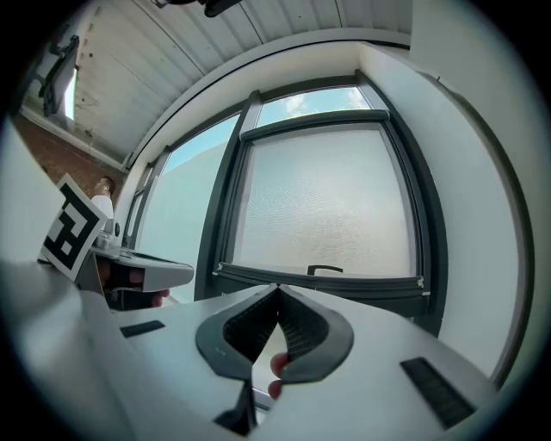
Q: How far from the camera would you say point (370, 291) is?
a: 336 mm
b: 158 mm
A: a
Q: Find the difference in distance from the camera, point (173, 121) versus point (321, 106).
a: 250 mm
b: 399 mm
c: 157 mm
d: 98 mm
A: b
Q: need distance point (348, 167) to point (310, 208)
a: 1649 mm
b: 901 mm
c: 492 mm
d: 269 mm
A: d
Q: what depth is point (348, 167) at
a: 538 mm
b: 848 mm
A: a
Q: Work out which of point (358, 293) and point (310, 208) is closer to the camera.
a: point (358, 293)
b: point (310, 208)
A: a
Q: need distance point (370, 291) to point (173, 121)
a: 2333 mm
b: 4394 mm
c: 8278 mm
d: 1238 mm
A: a
